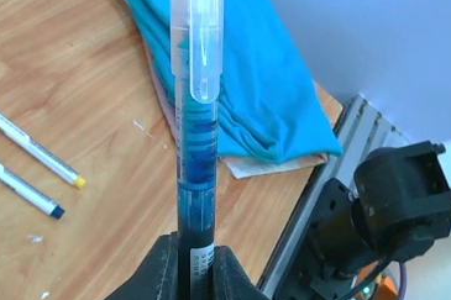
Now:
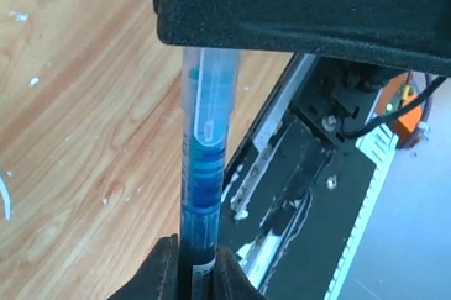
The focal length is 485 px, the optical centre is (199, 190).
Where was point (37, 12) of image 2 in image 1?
[51, 234]
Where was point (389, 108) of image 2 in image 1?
[366, 291]
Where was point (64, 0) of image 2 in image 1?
[74, 222]
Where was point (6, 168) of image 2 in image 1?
out of view
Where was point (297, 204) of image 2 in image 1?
out of view
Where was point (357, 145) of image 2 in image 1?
out of view
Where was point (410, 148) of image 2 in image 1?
out of view
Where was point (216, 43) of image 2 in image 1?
moved
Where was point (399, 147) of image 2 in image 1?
out of view
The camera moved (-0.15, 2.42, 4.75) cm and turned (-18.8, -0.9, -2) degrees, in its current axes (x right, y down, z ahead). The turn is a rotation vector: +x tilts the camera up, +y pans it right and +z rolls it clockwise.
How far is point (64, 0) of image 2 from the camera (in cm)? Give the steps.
In image 1: (74, 222)
Lens distortion: small
Without the rotation = (74, 222) rotated by (18.8, 0.9, 2) degrees = (80, 56)
Parallax in y = 56 − 0 = 56 px
Pixels from centre = 56 − 190 = -134 px
Depth = (focal length × move down − pixels from centre × move ahead) ÷ parallax = (485 × 2.42 − (-134) × 4.75) ÷ 56 = (1173.7 − (-636.5)) ÷ 56 = 1810.2 ÷ 56 = 32.3 cm
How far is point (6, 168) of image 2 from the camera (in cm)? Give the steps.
In image 1: out of view, so can't triangulate
Depth ≈ 27.8 cm
